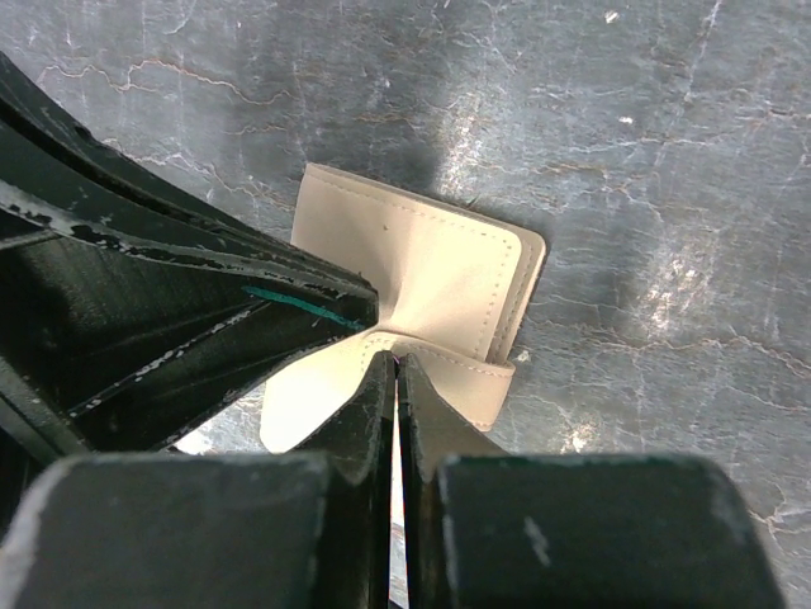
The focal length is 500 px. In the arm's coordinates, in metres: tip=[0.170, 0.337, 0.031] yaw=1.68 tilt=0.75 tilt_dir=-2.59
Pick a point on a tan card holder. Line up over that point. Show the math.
Tan card holder: at (451, 272)
Going straight down, the gripper lands at: (421, 343)
Offset right in the image ≈ 0.014 m
Offset up in the image ≈ 0.028 m
Image right, in the arm's axes = (cos(yaw), sin(yaw)) = (cos(1.68), sin(1.68)) = (-0.109, 0.994)
Image up, in the arm's axes = (-sin(yaw), cos(yaw)) = (-0.994, -0.109)
Move = offset right × image right + offset up × image up = 0.014 × (-0.109, 0.994) + 0.028 × (-0.994, -0.109) = (-0.029, 0.011) m
Goal = tip + move = (0.170, 0.337) + (-0.029, 0.011) = (0.141, 0.348) m
Length of the move = √((-0.029)² + 0.011²) = 0.031 m
Already lined up (within 0.02 m)? 0.031 ≥ 0.02, so no
